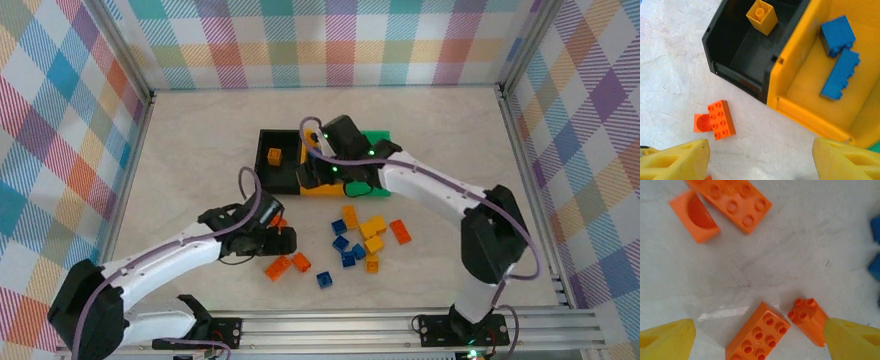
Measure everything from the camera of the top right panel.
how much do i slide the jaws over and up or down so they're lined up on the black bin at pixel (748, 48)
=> Go 2.0 centimeters to the left and 2.1 centimeters up.
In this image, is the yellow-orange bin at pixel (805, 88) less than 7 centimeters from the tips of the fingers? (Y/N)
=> N
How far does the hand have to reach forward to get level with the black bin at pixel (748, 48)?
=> Approximately 20.9 centimeters.
